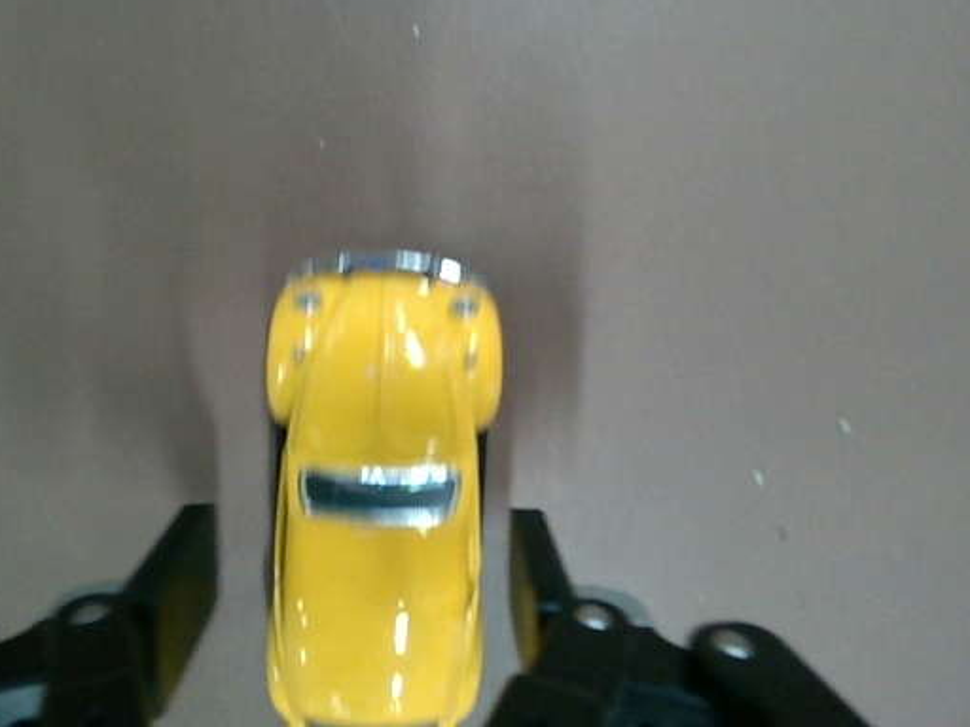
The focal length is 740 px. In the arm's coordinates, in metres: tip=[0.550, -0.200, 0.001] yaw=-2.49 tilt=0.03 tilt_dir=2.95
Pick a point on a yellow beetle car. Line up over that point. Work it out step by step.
Yellow beetle car: at (383, 519)
Going straight down, the gripper lands at: (367, 542)
Offset right in the picture ≈ 0.004 m
Offset up in the picture ≈ 0.021 m
Picture right, in the arm's axes = (cos(yaw), sin(yaw)) = (cos(-2.49), sin(-2.49)) = (-0.795, -0.606)
Picture up, in the arm's axes = (-sin(yaw), cos(yaw)) = (0.606, -0.795)
Move = offset right × picture right + offset up × picture up = 0.004 × (-0.795, -0.606) + 0.021 × (0.606, -0.795) = (0.010, -0.019) m
Target = tip + move = (0.550, -0.200) + (0.010, -0.019) = (0.560, -0.219) m
Length of the move = √(0.010² + (-0.019)²) = 0.021 m
Lined up before moving (within 0.02 m)? 0.021 ≥ 0.02, so no
